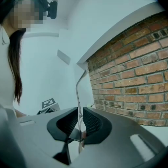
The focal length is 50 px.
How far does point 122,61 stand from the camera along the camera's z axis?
11.78 inches

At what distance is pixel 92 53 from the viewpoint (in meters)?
0.46

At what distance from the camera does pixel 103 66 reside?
45.2 cm

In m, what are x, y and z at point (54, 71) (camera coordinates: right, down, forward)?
(-0.379, -0.158, 0.562)

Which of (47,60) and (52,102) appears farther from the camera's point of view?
(47,60)

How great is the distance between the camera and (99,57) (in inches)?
18.78

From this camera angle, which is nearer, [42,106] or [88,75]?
[42,106]

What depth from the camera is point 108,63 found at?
409 millimetres

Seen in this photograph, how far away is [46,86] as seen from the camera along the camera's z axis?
0.51 m

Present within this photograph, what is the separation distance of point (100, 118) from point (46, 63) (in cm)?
77.3

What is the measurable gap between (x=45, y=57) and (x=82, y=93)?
0.72 metres

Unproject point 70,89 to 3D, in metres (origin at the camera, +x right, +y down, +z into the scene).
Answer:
(-0.164, 0.065, 0.611)

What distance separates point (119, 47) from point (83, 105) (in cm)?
69.2

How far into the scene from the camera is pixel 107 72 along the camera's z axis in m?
0.43

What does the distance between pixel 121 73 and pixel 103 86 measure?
0.21 meters

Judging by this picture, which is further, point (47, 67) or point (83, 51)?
point (47, 67)

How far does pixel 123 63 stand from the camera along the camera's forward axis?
29.7 centimetres
